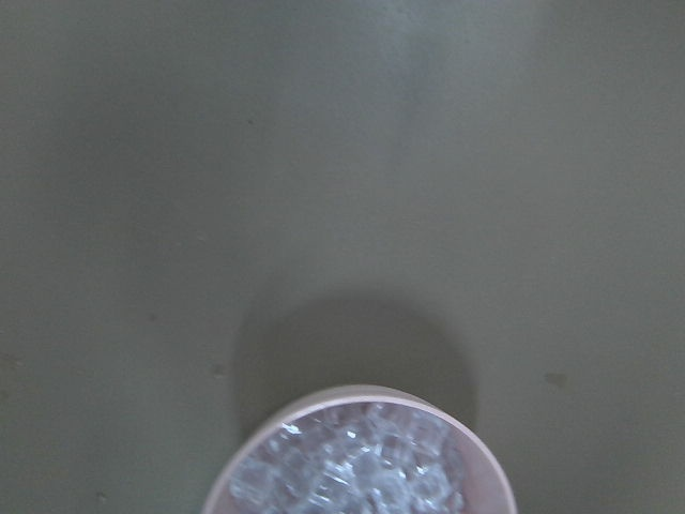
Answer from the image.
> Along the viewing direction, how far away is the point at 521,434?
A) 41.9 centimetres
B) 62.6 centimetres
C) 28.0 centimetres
A) 41.9 centimetres
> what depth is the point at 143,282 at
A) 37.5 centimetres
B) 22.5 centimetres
A) 37.5 centimetres
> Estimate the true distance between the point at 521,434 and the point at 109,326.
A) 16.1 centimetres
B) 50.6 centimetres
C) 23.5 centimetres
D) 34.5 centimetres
D) 34.5 centimetres
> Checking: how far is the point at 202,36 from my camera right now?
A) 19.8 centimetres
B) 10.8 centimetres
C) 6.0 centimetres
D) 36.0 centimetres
D) 36.0 centimetres
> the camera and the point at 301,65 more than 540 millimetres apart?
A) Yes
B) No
B) No
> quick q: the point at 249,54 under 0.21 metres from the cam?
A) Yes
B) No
B) No
